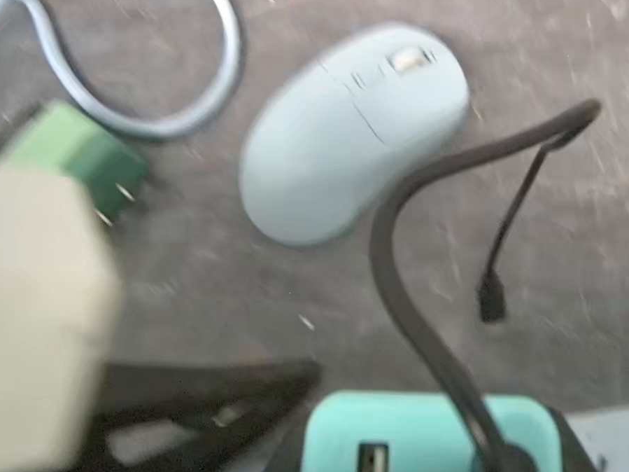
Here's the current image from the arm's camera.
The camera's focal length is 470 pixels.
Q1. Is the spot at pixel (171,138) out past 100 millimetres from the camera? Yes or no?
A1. yes

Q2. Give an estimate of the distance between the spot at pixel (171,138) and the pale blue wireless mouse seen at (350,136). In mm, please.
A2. roughly 106 millimetres

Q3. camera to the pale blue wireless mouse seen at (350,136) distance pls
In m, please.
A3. roughly 0.187 metres

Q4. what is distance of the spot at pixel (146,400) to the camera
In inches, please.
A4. roughly 5.7 inches

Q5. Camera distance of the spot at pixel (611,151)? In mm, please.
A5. roughly 177 millimetres

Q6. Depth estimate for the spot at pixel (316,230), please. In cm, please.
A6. roughly 20.4 centimetres

